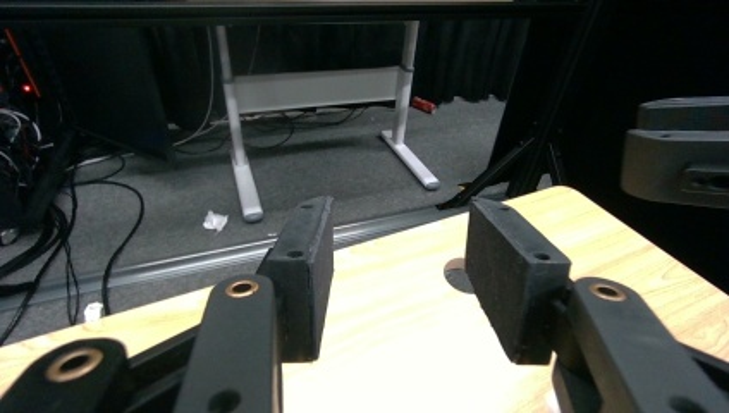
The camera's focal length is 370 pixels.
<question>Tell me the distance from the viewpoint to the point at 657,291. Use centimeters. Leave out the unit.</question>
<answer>40.2</answer>
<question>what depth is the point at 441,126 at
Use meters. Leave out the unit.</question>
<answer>2.086</answer>
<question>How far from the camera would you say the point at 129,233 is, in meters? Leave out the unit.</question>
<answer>1.265</answer>
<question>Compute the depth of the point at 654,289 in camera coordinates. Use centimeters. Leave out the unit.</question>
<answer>40.5</answer>
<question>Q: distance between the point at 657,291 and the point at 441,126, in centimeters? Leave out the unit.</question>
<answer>177.2</answer>
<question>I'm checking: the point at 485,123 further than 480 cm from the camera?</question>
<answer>no</answer>
